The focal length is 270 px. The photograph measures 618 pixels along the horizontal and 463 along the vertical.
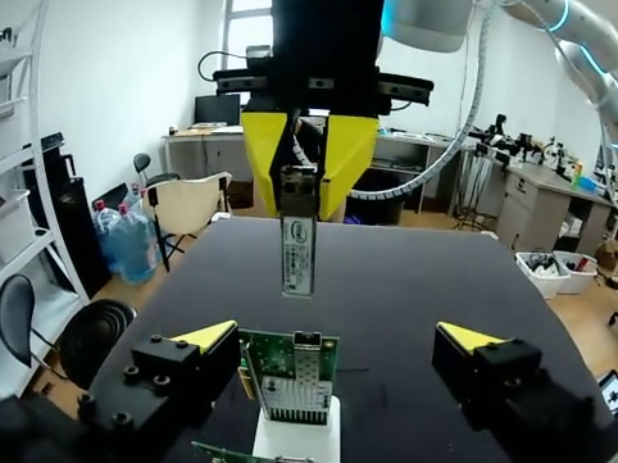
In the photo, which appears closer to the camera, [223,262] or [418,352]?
[418,352]

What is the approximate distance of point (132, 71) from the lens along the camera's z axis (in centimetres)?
171.2

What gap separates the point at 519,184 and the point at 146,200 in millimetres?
2328

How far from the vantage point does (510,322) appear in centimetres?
31.5

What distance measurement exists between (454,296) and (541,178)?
5.821ft

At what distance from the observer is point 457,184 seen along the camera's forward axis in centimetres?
239.1

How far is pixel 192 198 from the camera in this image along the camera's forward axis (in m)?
1.28

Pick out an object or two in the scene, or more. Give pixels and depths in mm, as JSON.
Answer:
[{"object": "network port", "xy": [305, 355], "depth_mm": 144}]

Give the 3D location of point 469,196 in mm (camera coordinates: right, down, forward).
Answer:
(1570, -340, 2295)

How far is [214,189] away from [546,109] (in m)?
3.40

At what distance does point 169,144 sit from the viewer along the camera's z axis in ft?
8.13

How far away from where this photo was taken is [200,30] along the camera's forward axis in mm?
2419

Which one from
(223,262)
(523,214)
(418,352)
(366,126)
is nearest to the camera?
(366,126)

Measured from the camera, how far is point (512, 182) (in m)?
1.55

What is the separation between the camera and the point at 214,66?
8.722 feet

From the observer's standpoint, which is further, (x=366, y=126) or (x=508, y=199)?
(x=508, y=199)

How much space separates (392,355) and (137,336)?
34.1 cm

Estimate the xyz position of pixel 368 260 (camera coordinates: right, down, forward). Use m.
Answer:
(0.107, 0.054, 0.477)
